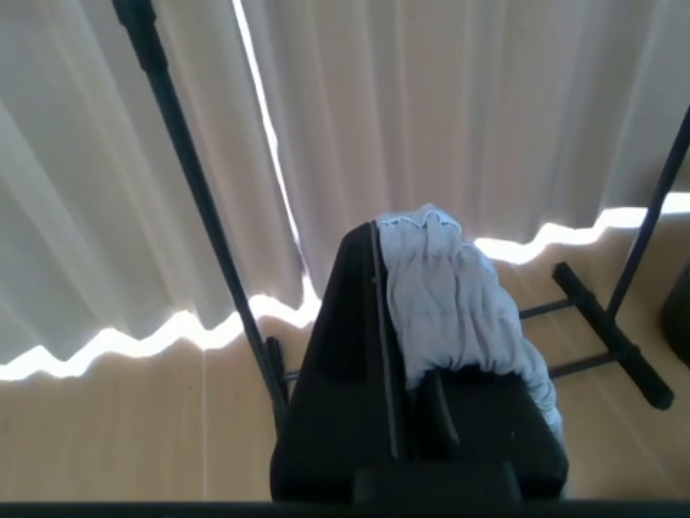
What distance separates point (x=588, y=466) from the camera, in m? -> 0.834
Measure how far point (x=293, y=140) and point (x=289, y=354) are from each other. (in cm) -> 49.0
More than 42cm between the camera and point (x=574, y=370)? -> yes
